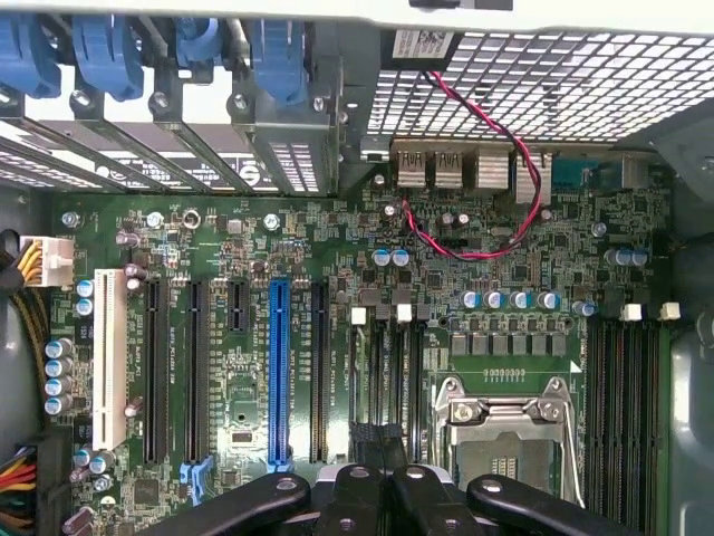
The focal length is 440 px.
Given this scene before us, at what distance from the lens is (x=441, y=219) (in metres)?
0.220

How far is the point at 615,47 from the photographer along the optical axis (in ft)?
0.372

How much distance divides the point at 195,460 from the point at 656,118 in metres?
0.252

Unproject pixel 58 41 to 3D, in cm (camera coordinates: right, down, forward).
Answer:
(-7.4, -5.8, 10.8)

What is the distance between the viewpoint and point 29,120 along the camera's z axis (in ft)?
0.392

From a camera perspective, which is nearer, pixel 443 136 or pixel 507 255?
pixel 443 136

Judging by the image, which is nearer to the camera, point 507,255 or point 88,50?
point 88,50

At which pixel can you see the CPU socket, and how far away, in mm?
(509, 430), 223 mm

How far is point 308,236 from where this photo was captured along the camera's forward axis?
8.95 inches

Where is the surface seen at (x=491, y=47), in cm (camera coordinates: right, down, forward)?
(3.5, -5.9, 11.4)

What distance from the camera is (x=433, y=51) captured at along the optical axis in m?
0.092

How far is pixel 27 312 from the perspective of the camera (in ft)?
0.686

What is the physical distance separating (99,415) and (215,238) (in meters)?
0.102

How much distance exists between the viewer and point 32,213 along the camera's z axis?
0.706 ft

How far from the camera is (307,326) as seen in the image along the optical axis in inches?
8.93

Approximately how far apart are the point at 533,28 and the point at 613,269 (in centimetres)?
19.3

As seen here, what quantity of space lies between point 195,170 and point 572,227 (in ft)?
0.624

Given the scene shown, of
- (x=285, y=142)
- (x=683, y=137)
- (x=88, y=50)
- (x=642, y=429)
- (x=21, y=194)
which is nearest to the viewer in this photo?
(x=88, y=50)
